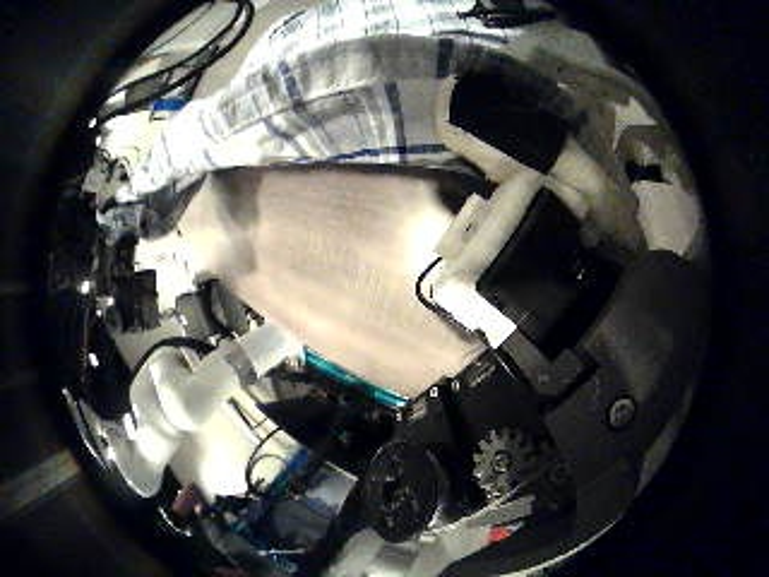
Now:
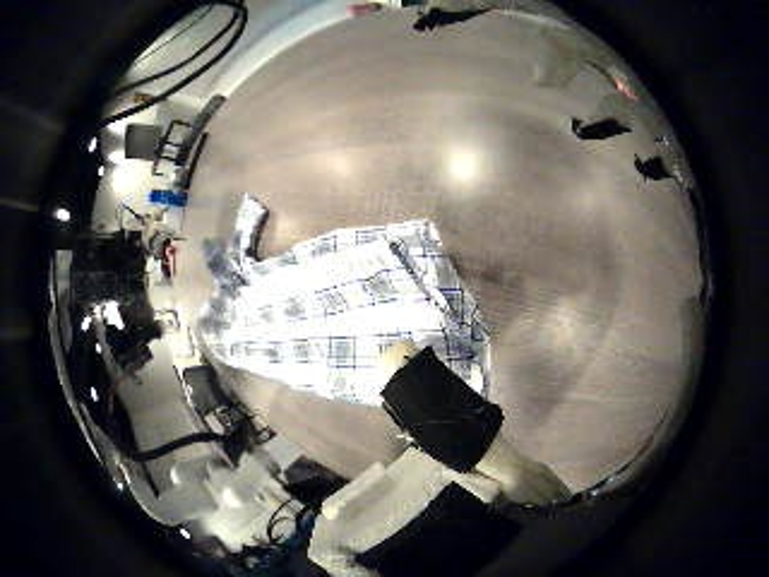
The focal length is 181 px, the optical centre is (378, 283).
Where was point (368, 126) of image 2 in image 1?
out of view
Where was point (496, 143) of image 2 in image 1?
out of view
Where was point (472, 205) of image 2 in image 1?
out of view
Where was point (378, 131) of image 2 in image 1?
out of view
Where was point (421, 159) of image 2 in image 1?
out of view
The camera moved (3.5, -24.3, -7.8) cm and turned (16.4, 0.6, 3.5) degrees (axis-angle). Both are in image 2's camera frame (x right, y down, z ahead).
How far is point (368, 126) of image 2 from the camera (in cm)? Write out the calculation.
Same point in image 1: out of view, so can't triangulate
Depth ≈ 18.6 cm
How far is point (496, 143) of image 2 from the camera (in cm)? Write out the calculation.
Same point in image 1: out of view, so can't triangulate
Depth ≈ 13.3 cm
